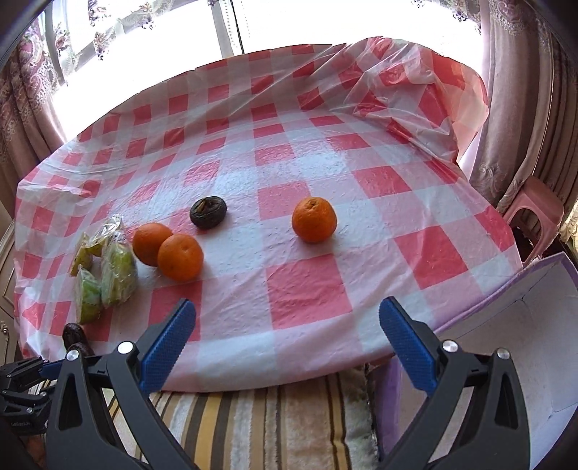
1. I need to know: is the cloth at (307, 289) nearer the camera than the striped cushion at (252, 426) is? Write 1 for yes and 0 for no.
0
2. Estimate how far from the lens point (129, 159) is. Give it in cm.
43.0 centimetres
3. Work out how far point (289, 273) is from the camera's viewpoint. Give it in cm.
17.5 centimetres
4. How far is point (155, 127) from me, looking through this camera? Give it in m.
0.453 metres
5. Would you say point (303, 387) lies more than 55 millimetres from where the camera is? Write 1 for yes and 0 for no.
1
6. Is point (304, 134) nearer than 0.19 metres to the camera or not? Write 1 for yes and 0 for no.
0
